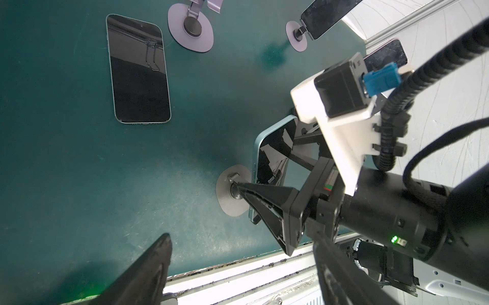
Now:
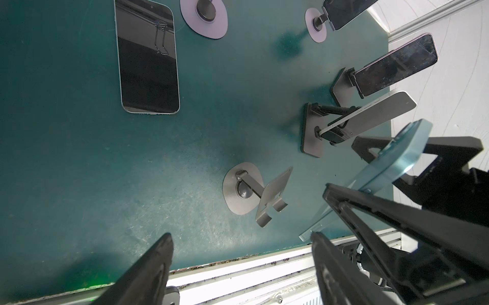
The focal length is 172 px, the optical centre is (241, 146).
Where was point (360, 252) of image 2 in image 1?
[356, 249]
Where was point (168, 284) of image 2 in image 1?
[166, 290]
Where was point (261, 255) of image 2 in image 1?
[258, 257]
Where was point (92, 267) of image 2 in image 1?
[88, 277]
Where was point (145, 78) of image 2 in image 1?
[137, 91]
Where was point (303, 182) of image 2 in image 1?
[294, 182]
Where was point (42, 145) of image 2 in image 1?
[39, 158]
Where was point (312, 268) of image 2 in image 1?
[311, 267]
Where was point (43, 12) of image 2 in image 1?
[40, 35]
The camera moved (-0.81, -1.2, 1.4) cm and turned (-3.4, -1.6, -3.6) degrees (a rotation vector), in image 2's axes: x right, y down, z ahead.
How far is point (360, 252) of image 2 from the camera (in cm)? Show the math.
Same point in image 1: (356, 249)
Lens distortion: small, but non-square pixels can throw off triangulation
Estimated depth ≈ 47.2 cm
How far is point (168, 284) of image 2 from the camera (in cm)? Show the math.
Same point in image 1: (166, 290)
Lens distortion: small, but non-square pixels can throw off triangulation
Estimated depth ≈ 23.8 cm
